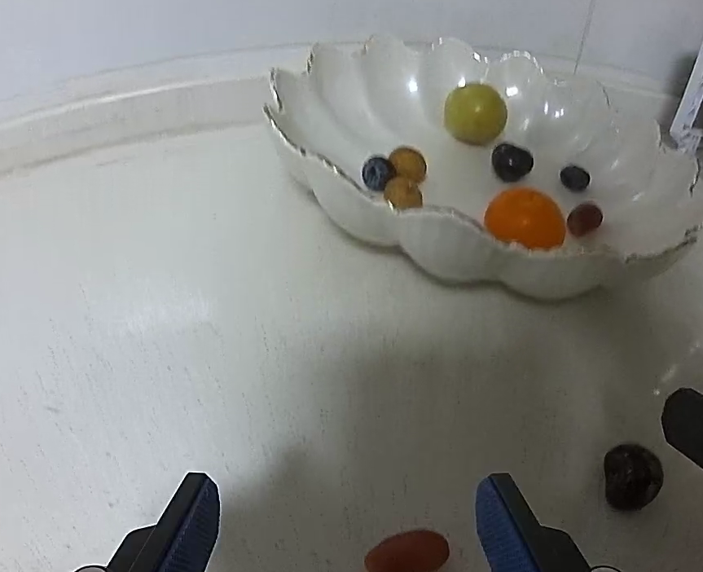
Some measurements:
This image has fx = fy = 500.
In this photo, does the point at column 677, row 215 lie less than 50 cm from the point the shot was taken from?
yes
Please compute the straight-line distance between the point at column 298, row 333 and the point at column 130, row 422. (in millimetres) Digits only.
89
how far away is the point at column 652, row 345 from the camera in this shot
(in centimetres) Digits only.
24.8
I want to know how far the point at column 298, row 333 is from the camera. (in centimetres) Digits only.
23.9
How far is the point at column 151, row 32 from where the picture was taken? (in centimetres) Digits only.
33.7
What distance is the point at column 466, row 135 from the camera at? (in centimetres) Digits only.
36.4
